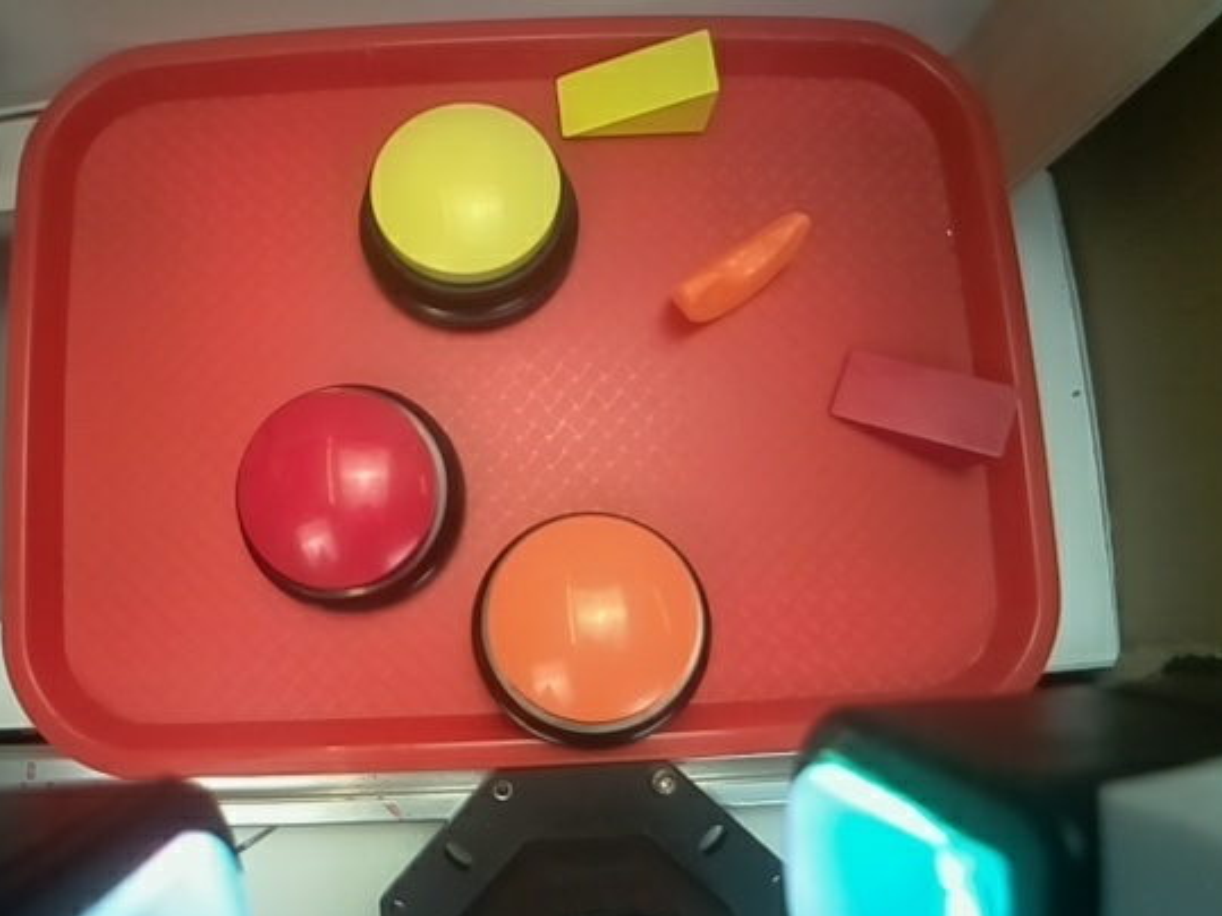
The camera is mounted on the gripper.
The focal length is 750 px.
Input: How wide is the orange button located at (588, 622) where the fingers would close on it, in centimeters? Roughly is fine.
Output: Roughly 8 centimeters.
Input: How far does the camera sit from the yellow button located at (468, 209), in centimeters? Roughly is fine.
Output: It's 27 centimeters away.
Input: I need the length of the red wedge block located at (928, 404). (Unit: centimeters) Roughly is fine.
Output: I'd guess 7 centimeters.
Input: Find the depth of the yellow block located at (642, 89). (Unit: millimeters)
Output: It's roughly 296 millimeters from the lens.
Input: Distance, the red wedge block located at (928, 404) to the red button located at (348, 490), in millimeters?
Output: roughly 224 millimeters
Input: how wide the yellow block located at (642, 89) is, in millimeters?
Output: Approximately 33 millimeters.
